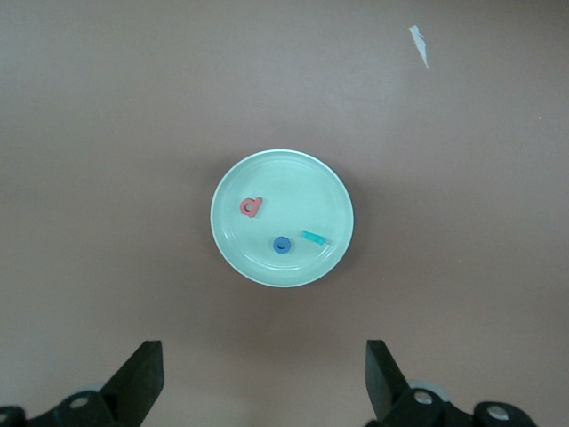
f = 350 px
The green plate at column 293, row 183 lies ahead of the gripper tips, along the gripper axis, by 32.7 centimetres.
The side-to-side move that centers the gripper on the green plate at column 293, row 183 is 1.9 centimetres right.
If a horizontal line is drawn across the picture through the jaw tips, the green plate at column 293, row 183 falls above it.
